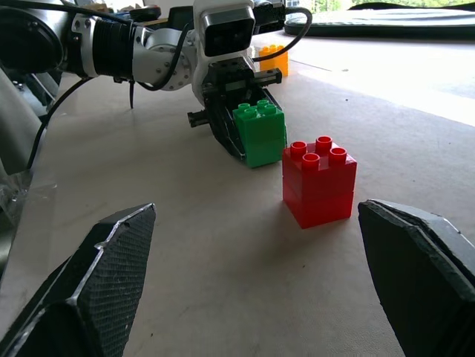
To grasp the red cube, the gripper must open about 42 mm.
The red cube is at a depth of 157 mm.
